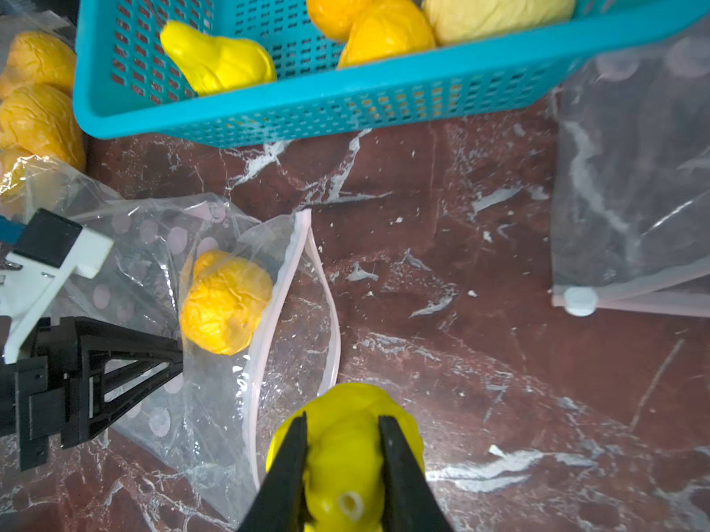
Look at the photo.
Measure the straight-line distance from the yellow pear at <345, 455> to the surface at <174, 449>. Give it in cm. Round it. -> 29
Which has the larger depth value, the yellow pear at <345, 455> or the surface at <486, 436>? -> surface at <486, 436>
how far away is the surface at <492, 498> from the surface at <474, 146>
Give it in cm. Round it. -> 23
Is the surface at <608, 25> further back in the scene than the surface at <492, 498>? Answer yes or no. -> no
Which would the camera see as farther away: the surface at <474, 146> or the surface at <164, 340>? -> surface at <164, 340>
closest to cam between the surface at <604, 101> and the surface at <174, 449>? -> surface at <604, 101>
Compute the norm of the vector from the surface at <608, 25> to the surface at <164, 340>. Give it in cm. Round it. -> 36
